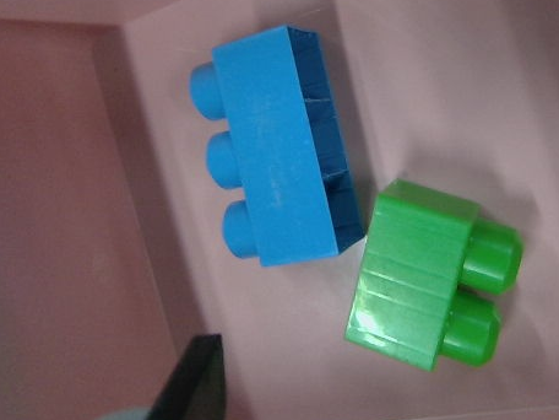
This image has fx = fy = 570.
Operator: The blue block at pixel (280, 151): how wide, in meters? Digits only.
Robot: 0.059
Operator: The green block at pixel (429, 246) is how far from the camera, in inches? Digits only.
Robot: 8.5
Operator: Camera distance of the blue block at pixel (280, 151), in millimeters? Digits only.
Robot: 233
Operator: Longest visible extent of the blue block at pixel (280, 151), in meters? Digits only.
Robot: 0.094
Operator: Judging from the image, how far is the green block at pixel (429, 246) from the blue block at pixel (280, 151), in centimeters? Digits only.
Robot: 7.1
